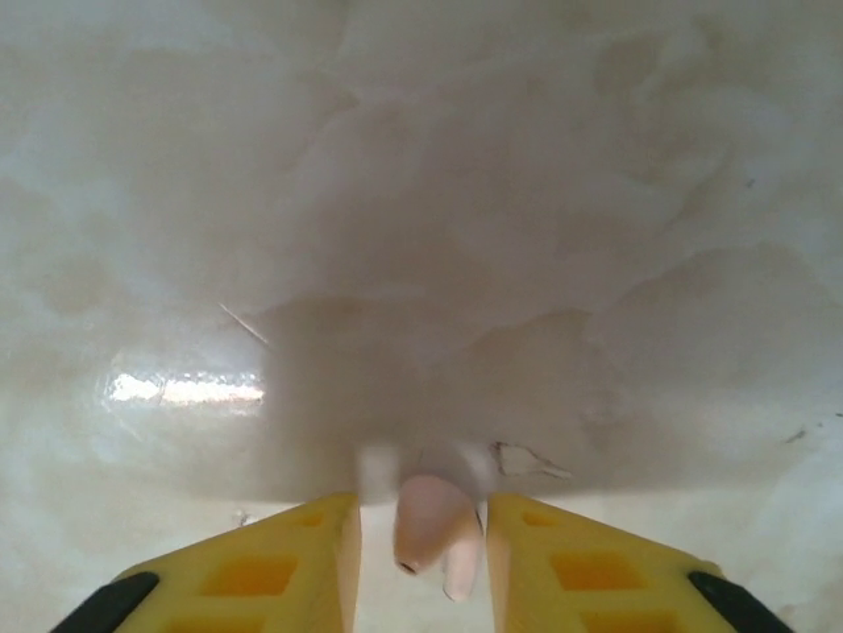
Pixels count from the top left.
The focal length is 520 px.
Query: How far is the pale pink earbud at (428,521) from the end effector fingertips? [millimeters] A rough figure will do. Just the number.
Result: 2
